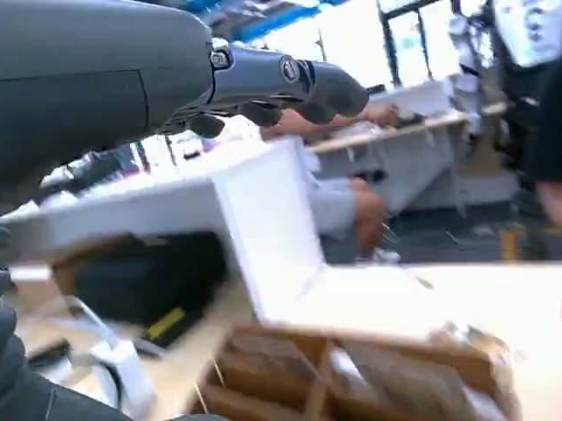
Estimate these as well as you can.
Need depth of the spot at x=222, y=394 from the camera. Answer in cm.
The z-distance from the camera to the spot at x=222, y=394 is 27.0 cm.

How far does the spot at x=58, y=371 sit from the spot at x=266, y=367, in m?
Between the spot at x=266, y=367 and the spot at x=58, y=371, the distance is 0.440 m.

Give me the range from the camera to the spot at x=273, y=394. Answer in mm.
The spot at x=273, y=394 has a depth from the camera of 261 mm.

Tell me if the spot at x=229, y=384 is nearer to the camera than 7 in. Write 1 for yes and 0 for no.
0

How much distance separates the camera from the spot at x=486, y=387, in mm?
Measured from the camera, the spot at x=486, y=387 is 205 mm away.

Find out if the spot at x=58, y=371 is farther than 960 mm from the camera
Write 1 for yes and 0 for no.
0

